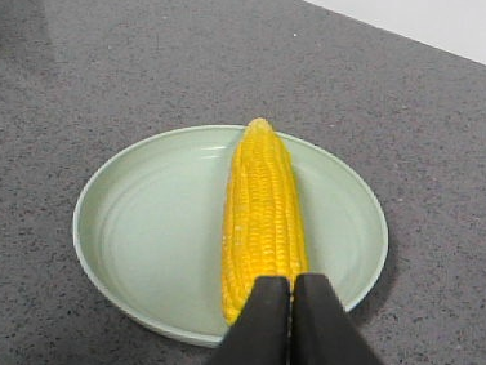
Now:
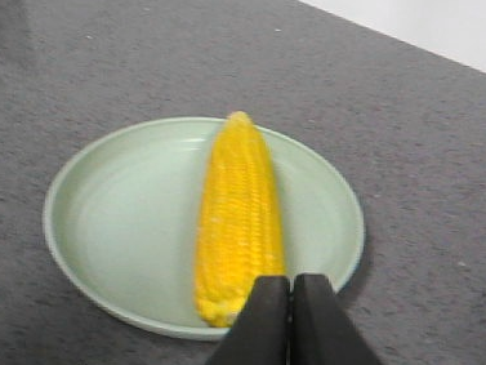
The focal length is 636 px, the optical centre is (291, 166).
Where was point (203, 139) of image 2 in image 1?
[224, 147]
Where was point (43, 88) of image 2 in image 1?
[66, 99]
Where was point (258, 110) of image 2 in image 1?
[278, 116]
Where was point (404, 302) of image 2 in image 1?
[432, 307]
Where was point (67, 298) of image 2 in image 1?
[97, 309]
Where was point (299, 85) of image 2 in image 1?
[319, 90]
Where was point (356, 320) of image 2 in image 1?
[383, 325]
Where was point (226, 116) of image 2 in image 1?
[246, 123]
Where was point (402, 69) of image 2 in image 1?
[422, 70]
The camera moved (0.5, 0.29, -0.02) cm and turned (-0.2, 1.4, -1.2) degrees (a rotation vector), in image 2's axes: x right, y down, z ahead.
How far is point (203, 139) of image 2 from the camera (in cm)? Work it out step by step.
In image 1: (224, 147)
Lens distortion: small
With the camera's turn undone = (224, 147) rotated by (0.2, -1.4, 1.2) degrees = (209, 143)
Parallax in x = 209 − 203 = 6 px, too small to triangulate
Depth ≈ 46.3 cm
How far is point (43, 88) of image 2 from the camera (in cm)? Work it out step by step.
In image 1: (66, 99)
Lens distortion: small
With the camera's turn undone = (66, 99) rotated by (0.2, -1.4, 1.2) degrees = (50, 91)
Parallax in x = 50 − 43 = 7 px, too small to triangulate
Depth ≈ 50.7 cm
